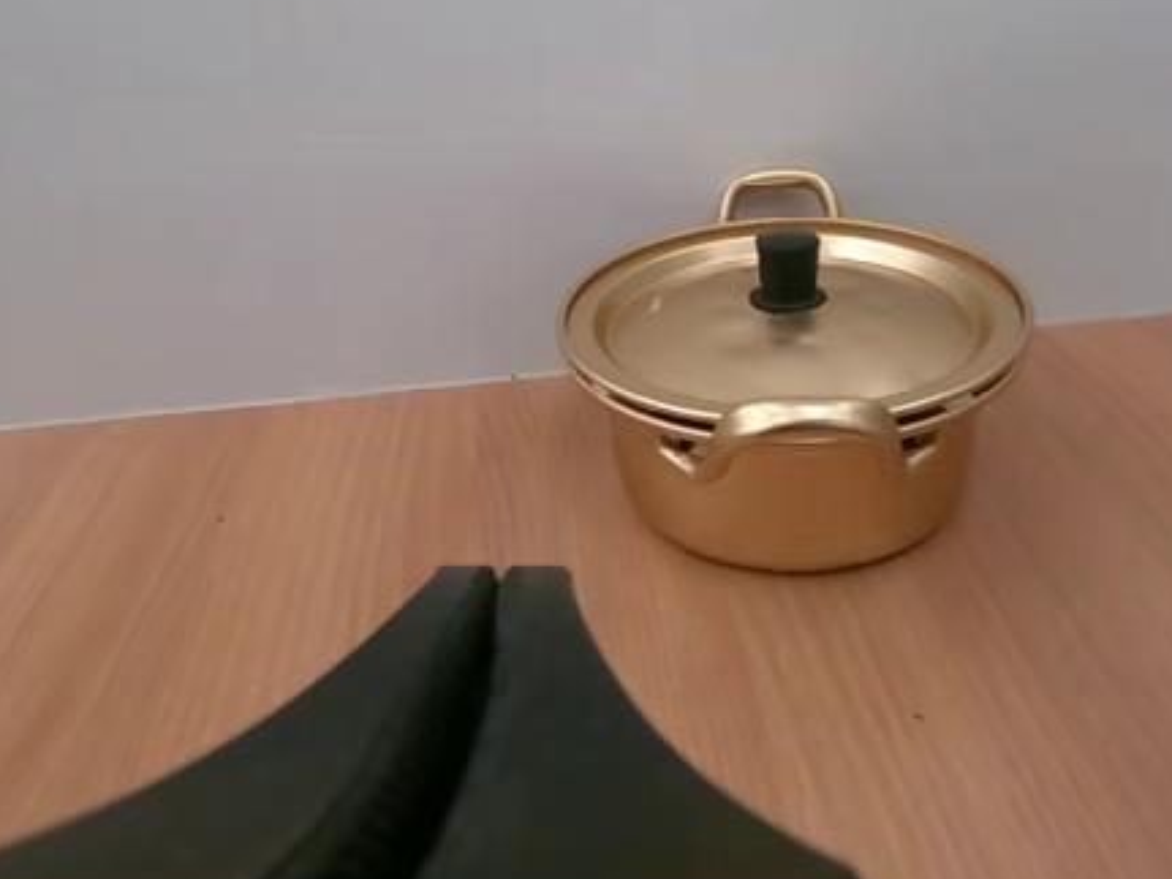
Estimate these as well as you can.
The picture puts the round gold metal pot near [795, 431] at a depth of 31cm.
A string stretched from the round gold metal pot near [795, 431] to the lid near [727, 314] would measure 8cm.
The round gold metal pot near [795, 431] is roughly 16cm across.
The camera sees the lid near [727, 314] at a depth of 38cm.
